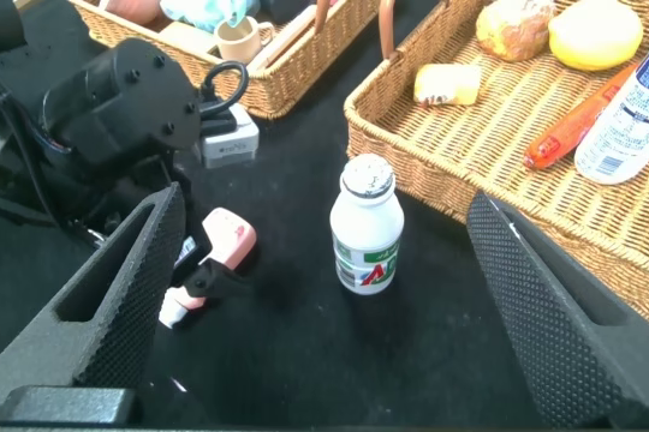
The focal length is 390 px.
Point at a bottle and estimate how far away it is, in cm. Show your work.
Pixel: (367, 214)
Endpoints: (331, 224), (403, 224)
Size in the image = 403 - 331 = 72 px
Actual size ≈ 4.9 cm
Distance from the camera = focal length * actual size / size in the image = 390 * 4.9 / 72 = 26.5 cm
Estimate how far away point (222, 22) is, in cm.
49.8
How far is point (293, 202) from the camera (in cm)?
40.4
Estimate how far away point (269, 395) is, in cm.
31.6
